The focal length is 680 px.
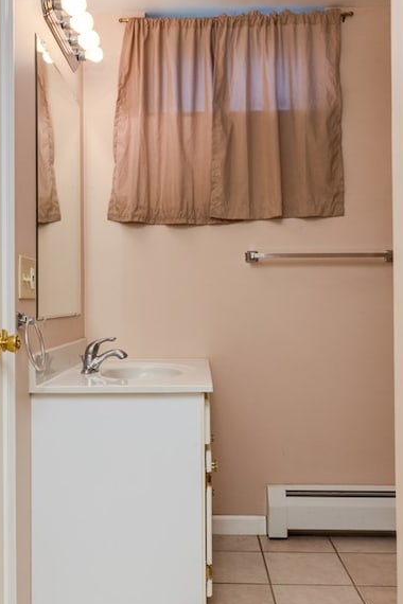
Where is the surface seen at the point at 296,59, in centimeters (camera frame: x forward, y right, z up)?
(299, 42, 107)

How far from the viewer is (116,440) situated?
206 centimetres

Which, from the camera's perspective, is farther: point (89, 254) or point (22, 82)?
point (89, 254)

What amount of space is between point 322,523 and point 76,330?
53.4 inches

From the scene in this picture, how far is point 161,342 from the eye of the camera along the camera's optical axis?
3.04 meters

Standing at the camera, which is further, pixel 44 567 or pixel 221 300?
pixel 221 300

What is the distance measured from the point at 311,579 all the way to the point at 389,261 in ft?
4.53

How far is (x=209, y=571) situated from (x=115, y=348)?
3.88ft

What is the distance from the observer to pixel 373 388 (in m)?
3.08

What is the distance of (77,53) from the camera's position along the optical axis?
8.72 feet

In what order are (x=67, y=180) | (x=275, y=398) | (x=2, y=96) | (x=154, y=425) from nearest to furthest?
(x=2, y=96) < (x=154, y=425) < (x=67, y=180) < (x=275, y=398)

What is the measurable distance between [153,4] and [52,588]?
2353 mm

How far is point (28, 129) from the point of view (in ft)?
6.63

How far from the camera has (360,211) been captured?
3060 millimetres

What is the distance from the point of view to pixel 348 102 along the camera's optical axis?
305 cm

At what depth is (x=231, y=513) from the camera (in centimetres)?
306

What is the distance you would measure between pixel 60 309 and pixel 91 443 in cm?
65

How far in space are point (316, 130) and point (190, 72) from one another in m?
0.62

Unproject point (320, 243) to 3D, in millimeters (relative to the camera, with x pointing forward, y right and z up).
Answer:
(3063, 535, 266)

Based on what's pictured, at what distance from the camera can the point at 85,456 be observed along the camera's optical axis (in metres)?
2.06

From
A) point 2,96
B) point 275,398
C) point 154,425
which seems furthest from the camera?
point 275,398

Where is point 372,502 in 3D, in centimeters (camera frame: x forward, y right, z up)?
(299, 74, -87)
